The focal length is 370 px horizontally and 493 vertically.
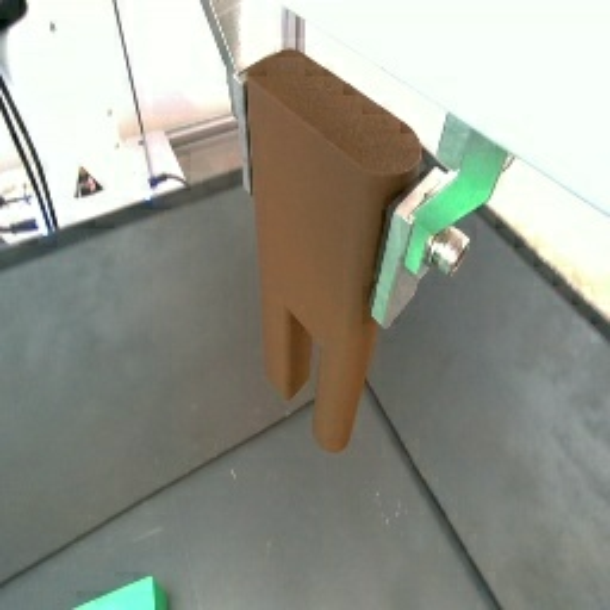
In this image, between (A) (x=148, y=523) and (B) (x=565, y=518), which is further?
(A) (x=148, y=523)

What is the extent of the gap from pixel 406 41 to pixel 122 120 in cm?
85.9

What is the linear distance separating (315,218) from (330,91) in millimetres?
33

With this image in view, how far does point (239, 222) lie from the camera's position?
0.416 metres

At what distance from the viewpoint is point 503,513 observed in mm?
361

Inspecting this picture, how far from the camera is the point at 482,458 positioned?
14.97 inches

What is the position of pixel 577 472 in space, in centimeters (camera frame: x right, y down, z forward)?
(25.2, 11.2, 33.3)

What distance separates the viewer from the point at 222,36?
0.127 meters

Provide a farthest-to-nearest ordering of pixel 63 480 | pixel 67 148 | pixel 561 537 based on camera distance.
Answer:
1. pixel 67 148
2. pixel 63 480
3. pixel 561 537

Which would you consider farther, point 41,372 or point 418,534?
point 418,534

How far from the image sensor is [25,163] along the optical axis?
1.418 feet

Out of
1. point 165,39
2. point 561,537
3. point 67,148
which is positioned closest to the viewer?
point 561,537

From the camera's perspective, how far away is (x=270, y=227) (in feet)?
0.529

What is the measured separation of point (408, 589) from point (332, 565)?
76mm

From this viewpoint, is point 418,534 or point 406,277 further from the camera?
point 418,534

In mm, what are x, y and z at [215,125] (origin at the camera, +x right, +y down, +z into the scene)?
(-177, -296, 802)

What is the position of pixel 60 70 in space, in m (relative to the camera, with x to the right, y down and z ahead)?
(-0.267, -0.201, 0.416)

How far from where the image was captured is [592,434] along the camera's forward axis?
332 millimetres

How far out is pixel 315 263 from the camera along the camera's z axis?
14.6 centimetres

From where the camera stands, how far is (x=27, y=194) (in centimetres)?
56.1

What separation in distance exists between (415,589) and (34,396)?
1.289 feet

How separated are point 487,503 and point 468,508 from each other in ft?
0.062

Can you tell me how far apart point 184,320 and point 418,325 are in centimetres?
26.9
